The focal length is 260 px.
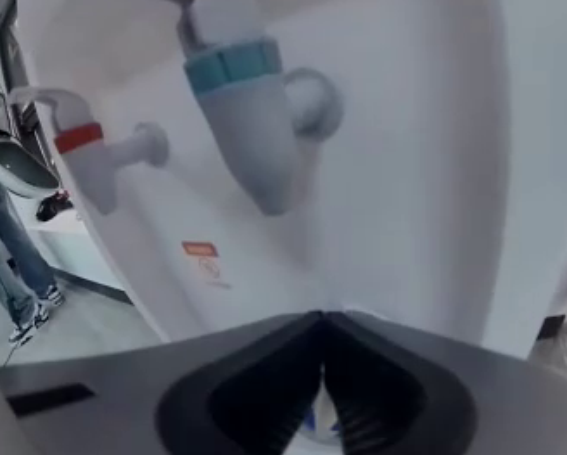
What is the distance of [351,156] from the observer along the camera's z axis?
103 mm

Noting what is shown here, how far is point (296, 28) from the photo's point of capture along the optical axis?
82 mm

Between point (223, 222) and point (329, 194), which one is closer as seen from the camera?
point (329, 194)

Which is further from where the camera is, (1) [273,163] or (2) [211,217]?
(2) [211,217]

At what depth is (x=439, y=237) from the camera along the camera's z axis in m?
0.104

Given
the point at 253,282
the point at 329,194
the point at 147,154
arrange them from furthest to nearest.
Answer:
the point at 253,282 → the point at 147,154 → the point at 329,194

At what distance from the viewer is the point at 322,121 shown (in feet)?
0.323

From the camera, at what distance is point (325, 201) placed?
12.1 centimetres

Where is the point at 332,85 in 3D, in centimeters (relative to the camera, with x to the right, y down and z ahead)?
(1.8, -5.4, 8.9)

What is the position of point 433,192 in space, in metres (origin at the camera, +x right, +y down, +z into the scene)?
(0.062, -0.013, 0.096)

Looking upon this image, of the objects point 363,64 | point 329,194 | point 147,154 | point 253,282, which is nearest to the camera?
point 363,64

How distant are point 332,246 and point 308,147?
0.054 meters

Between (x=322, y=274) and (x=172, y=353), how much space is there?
0.306 ft

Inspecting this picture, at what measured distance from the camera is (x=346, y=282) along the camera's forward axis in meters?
0.145

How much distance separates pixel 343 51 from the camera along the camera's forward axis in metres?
0.080

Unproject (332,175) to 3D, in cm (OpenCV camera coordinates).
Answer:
(2.2, -2.3, 11.2)

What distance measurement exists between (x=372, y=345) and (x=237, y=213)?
103 mm

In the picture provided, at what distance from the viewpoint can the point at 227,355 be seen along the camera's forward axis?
0.253ft

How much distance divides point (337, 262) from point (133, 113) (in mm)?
153

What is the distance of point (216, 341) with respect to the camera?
0.281ft

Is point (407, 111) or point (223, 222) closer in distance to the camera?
point (407, 111)

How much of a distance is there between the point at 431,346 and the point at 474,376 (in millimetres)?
17

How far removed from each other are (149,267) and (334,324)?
17.7cm
